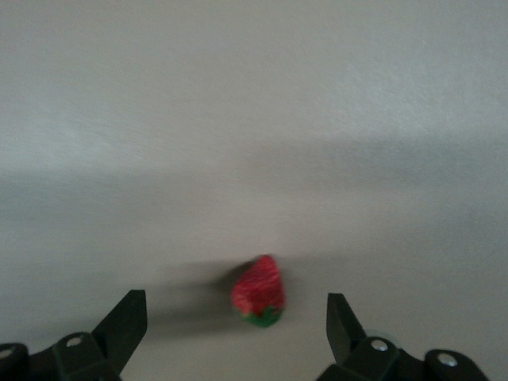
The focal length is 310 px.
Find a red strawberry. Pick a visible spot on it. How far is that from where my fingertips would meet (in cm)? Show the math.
Where the fingertips would meet: pixel (237, 310), depth ≈ 16.4 cm
Red strawberry: pixel (258, 298), depth ≈ 16.7 cm
Forward = object depth - fingertip depth = 16.7 - 16.4 = 0.3 cm
Right of the fingertips ≈ 1.1 cm
Down from the fingertips ≈ -0.6 cm
Straight-line distance = √(forward² + right² + down²) = √(0.3² + 1.1² + (-0.6)²) = 1.3 cm
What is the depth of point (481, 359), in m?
0.203
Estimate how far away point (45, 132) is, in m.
0.171
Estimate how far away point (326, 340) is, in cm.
19.5
